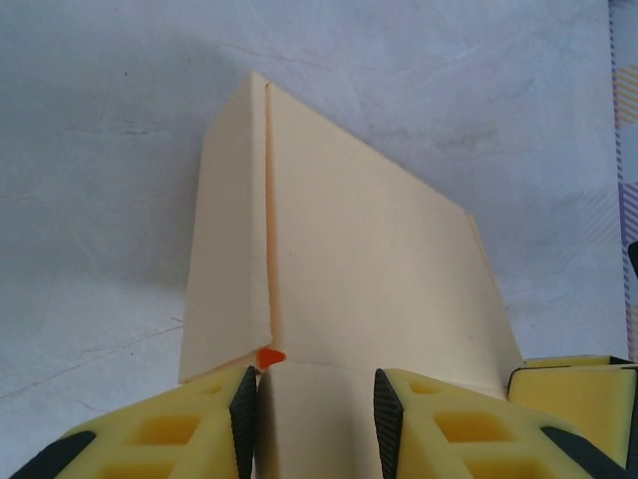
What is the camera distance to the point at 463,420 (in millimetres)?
70

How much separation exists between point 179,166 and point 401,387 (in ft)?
0.424

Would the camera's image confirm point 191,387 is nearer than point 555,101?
Yes

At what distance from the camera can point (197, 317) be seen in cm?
11.7

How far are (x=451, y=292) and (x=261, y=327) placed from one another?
0.338 feet

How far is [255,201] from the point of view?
0.110 m

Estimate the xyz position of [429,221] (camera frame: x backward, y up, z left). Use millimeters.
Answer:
(-183, 9, -54)

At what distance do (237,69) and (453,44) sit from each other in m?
0.194

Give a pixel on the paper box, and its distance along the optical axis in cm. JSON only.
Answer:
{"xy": [369, 269], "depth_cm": 13.0}

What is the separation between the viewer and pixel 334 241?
0.403ft

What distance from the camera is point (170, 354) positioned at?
15.8 cm

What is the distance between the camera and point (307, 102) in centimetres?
20.8

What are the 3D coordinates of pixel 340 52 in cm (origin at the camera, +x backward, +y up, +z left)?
(-22.4, 10.8, -1.6)

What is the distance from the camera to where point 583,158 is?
446 mm

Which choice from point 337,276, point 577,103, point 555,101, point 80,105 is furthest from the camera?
point 577,103

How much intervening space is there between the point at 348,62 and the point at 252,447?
0.688ft

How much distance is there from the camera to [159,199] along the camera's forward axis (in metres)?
0.159

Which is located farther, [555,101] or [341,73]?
[555,101]
